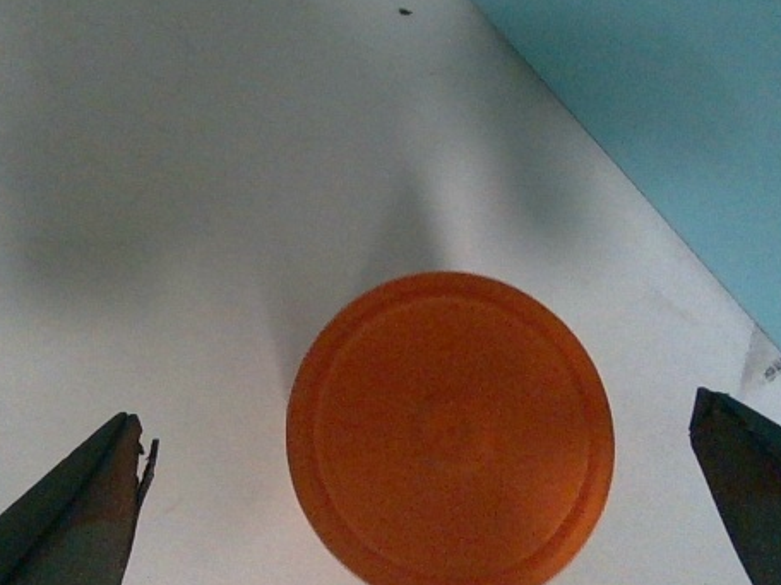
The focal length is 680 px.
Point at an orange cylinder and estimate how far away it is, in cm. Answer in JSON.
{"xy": [451, 440], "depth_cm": 8.9}
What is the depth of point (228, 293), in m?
0.17
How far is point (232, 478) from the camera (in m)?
0.16
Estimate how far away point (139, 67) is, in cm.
18.9
